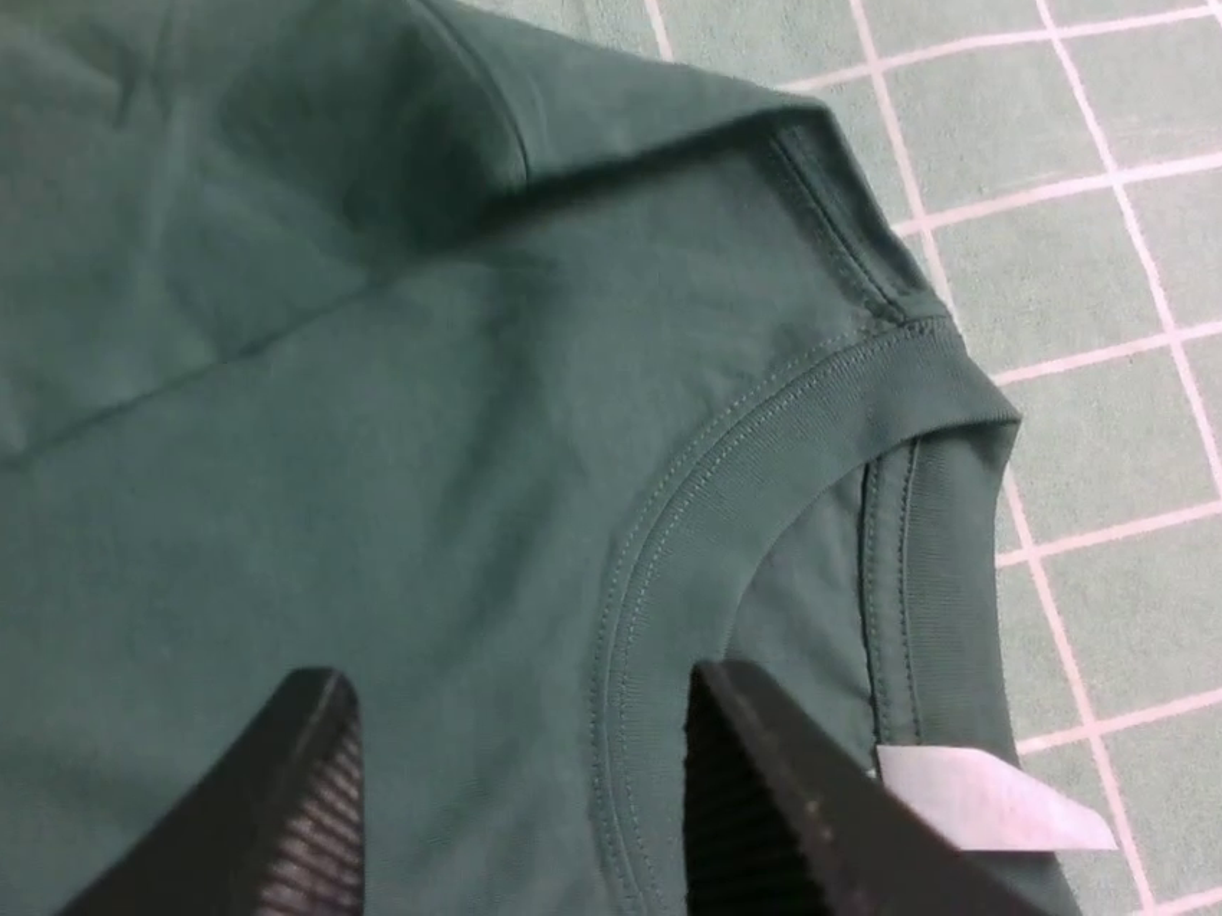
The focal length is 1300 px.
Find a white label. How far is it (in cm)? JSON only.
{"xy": [974, 794], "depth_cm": 27.2}
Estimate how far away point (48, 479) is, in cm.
27.8
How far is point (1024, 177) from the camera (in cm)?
31.1
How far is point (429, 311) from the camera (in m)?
0.293
